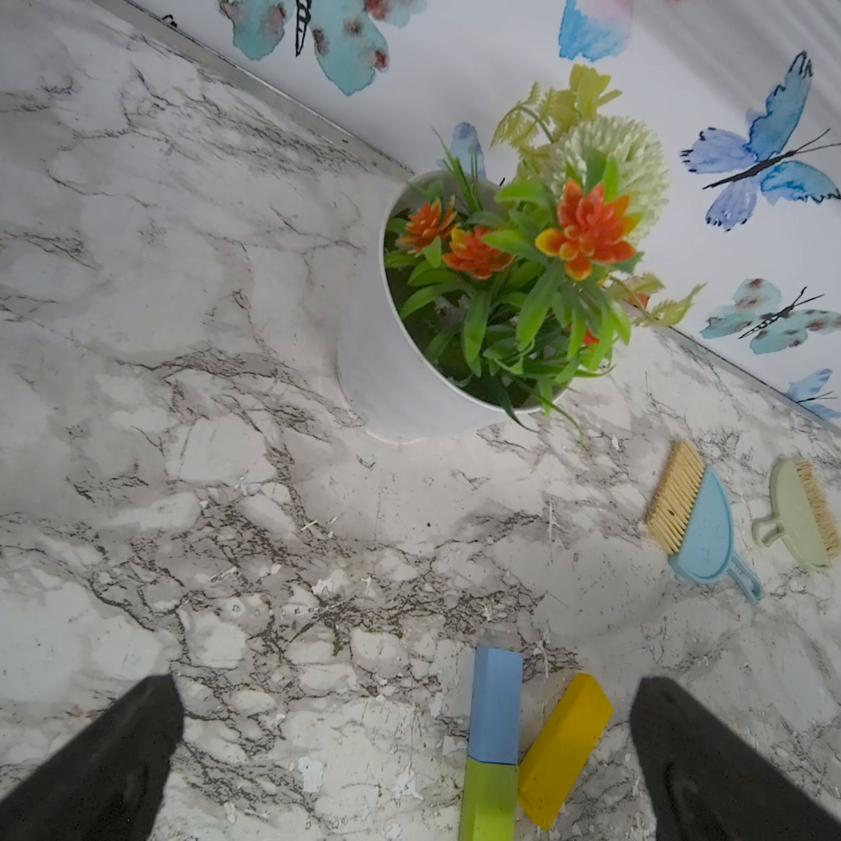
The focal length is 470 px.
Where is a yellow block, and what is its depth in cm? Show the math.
Location: (556, 757)
Edge pixels: (539, 737), (586, 762)
Size in the image = √((586 − 539)² + (762 − 737)²) = 53 px
Actual size ≈ 3.7 cm
Depth = focal length × actual size / size in the image = 470 × 3.7 / 53 = 32.8 cm
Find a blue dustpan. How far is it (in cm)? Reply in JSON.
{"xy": [706, 558], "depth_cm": 44.7}
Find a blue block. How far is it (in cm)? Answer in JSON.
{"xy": [495, 696], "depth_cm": 30.1}
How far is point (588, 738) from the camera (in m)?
0.32
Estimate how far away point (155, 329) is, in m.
0.28
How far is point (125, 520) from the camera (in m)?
0.25
